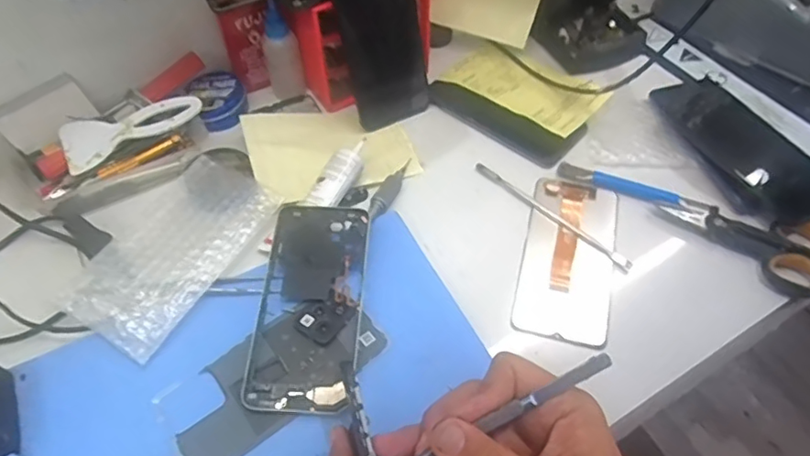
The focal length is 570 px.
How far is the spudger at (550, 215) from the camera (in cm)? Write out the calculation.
Edge pixels: (476, 163), (630, 269)
Real size ≈ 16.4 cm
Apparent size = √((630 − 476)² + (269 − 163)²) = 187 px
Distance = focal length × real size ÷ apparent size = 570 × 16.4 ÷ 187 = 50.0 cm
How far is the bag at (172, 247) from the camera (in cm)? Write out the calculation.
Edge pixels: (242, 171), (100, 335)
Real size ≈ 17.6 cm
Apparent size = √((242 − 100)² + (335 − 171)²) = 217 px
Distance = focal length × real size ÷ apparent size = 570 × 17.6 ÷ 217 = 46.2 cm
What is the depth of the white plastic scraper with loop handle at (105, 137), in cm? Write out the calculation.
Edge pixels: (63, 151), (202, 105)
Real size ≈ 13.6 cm
Apparent size = √((202 − 63)² + (151 − 105)²) = 146 px
Distance = focal length × real size ÷ apparent size = 570 × 13.6 ÷ 146 = 53.1 cm
